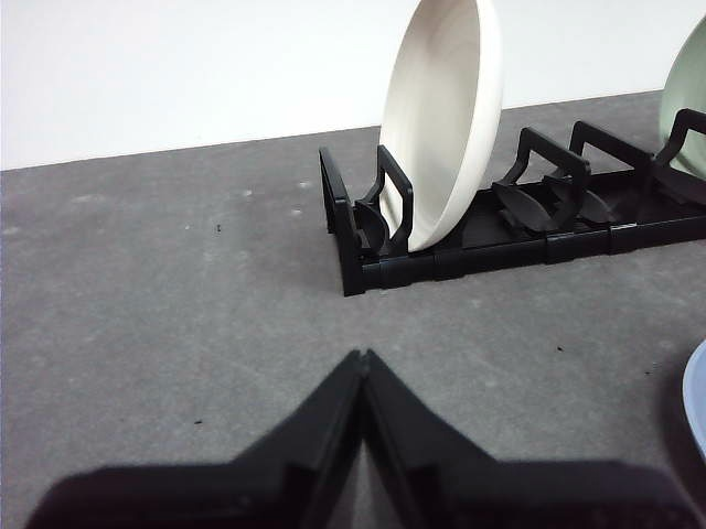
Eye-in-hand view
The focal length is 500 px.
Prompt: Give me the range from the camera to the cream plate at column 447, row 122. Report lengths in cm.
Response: 39.1 cm

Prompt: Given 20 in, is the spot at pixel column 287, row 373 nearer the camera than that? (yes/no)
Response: yes

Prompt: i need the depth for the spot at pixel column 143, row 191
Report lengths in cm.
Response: 58.4 cm

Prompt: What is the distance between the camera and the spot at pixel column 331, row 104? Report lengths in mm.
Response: 733 mm

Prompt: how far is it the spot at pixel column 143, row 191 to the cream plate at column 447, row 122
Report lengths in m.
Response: 0.374 m

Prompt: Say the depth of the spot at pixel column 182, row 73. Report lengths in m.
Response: 0.674 m

